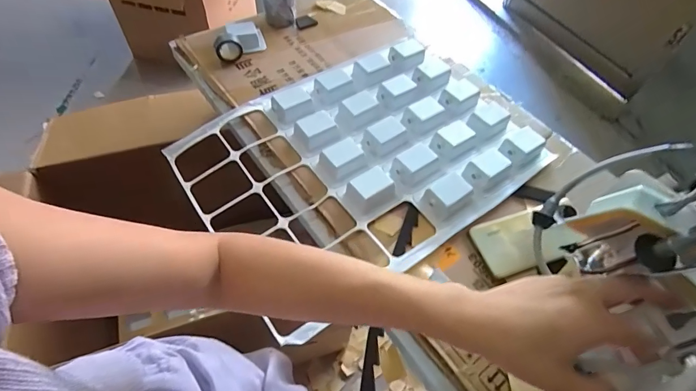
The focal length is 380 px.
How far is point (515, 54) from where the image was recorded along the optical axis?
1.743m

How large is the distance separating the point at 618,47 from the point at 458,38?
81.6 centimetres

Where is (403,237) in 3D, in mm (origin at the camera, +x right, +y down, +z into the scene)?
(74, 56, 512)

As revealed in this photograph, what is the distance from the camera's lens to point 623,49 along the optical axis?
3.942 ft

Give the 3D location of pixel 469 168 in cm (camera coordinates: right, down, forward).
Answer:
(17.6, -4.0, 55.6)

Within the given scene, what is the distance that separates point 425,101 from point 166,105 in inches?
24.37

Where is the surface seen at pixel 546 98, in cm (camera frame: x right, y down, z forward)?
(83.0, -40.6, 160.7)

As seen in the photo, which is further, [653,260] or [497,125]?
[497,125]

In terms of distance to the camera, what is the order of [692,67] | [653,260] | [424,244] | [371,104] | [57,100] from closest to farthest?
1. [653,260]
2. [424,244]
3. [371,104]
4. [692,67]
5. [57,100]

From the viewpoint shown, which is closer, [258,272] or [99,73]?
[258,272]

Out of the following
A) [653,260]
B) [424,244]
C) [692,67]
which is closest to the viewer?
[653,260]

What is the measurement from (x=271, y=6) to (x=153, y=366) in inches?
24.04

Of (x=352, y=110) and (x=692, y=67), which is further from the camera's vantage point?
(x=692, y=67)

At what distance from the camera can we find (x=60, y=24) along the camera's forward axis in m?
1.508

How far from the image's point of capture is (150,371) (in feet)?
1.305

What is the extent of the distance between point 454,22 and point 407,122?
5.183ft

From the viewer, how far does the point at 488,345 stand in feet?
0.933

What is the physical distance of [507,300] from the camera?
0.304 meters

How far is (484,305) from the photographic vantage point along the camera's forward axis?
301 mm

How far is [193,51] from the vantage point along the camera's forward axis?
66.1cm

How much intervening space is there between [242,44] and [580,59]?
54.05 inches

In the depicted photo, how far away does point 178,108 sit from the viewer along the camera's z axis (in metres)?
0.908

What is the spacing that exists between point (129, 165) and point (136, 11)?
32.46 inches
